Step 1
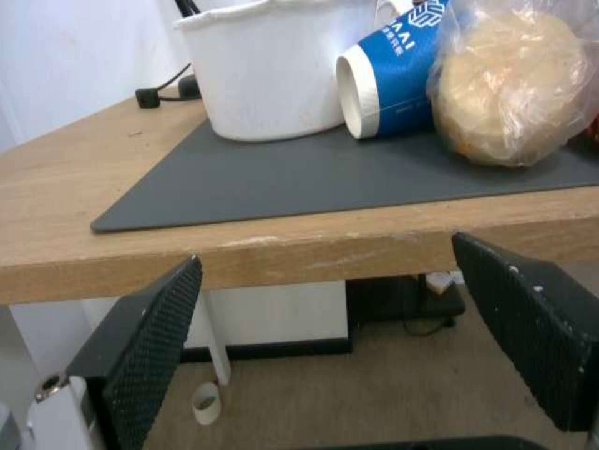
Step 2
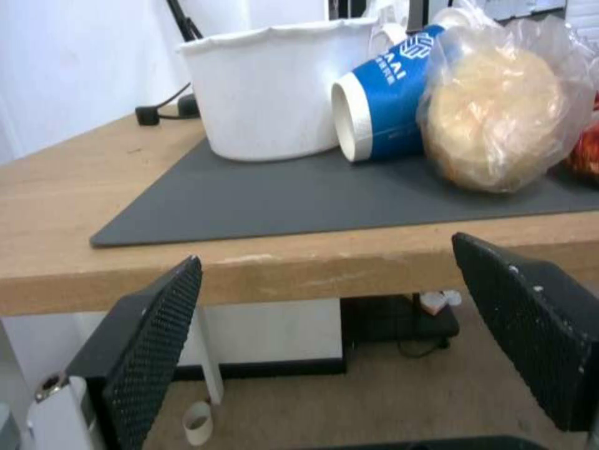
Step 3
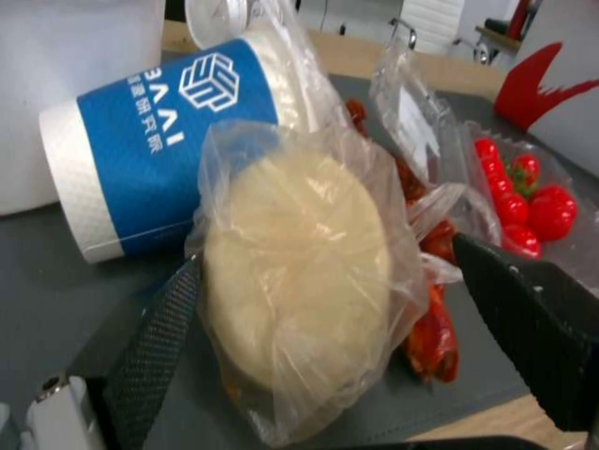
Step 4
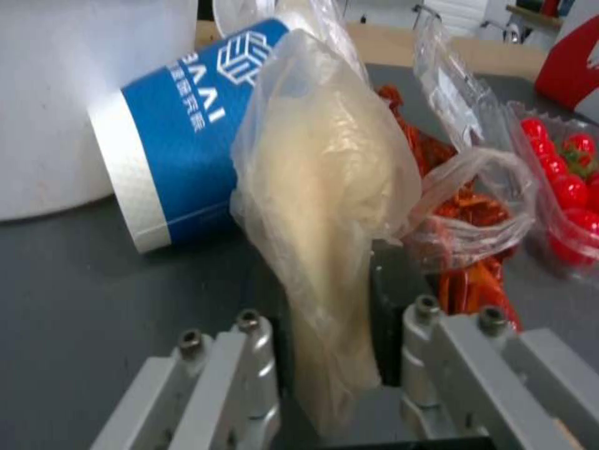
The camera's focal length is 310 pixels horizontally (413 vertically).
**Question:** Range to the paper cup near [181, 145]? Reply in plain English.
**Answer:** The range from the camera to the paper cup near [181, 145] is 13 centimeters.

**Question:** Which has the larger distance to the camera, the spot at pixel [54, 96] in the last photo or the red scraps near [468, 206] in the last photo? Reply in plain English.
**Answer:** Comparing the spot at pixel [54, 96] in the last photo with the red scraps near [468, 206] in the last photo, the object at greater depth is the red scraps near [468, 206] in the last photo.

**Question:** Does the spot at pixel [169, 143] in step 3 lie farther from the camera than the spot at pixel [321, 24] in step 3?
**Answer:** No

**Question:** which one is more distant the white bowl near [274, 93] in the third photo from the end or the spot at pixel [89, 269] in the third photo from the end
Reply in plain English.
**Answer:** In terms of distance to the camera, between the white bowl near [274, 93] in the third photo from the end and the spot at pixel [89, 269] in the third photo from the end the larger belongs to the white bowl near [274, 93] in the third photo from the end.

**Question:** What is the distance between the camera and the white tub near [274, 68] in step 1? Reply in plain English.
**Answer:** The camera is separated from the white tub near [274, 68] in step 1 by 26 centimeters.

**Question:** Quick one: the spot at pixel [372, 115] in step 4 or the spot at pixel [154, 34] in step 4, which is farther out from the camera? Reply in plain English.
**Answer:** Between the spot at pixel [154, 34] in step 4 and the spot at pixel [372, 115] in step 4, the more distant from the lens is the spot at pixel [154, 34] in step 4.

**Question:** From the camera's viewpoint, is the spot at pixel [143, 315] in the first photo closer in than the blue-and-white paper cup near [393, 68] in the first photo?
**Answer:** Yes

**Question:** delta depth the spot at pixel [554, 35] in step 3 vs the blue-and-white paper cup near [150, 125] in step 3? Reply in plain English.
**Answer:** Measured from the camera, the spot at pixel [554, 35] in step 3 sits behind the blue-and-white paper cup near [150, 125] in step 3 by 30 centimeters.

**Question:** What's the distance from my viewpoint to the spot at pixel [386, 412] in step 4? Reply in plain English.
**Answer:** Measured from the camera, the spot at pixel [386, 412] in step 4 is 12 centimeters away.

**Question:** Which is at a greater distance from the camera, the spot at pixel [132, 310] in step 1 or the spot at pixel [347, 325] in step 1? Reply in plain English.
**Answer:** Out of the spot at pixel [132, 310] in step 1 and the spot at pixel [347, 325] in step 1, the one further from the camera is the spot at pixel [347, 325] in step 1.

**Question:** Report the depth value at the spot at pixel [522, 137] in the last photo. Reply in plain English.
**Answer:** The z-distance from the camera to the spot at pixel [522, 137] in the last photo is 24 centimeters.

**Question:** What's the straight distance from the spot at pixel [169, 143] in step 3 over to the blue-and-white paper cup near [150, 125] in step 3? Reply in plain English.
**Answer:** The blue-and-white paper cup near [150, 125] in step 3 lies at a distance from the spot at pixel [169, 143] in step 3 of about 1 centimeter.

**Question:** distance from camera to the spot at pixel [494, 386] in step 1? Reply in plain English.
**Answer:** The spot at pixel [494, 386] in step 1 is at a depth of 94 centimeters.

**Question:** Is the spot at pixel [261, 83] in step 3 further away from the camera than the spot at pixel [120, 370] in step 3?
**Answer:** Yes

